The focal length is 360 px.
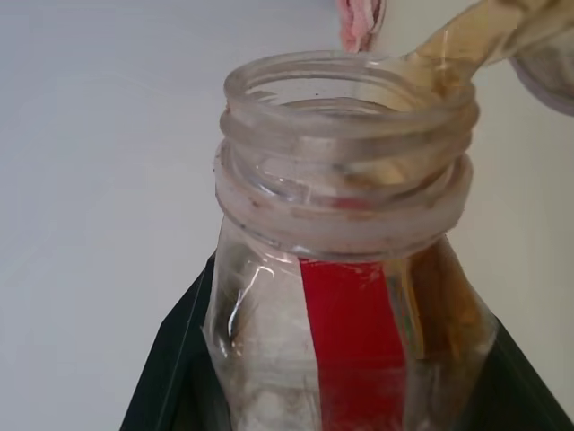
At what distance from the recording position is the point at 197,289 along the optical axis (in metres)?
0.072

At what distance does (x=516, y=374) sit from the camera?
6.6 centimetres

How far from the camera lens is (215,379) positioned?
6.2 cm

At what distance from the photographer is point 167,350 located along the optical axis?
0.062 meters

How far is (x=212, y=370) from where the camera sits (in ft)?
0.203
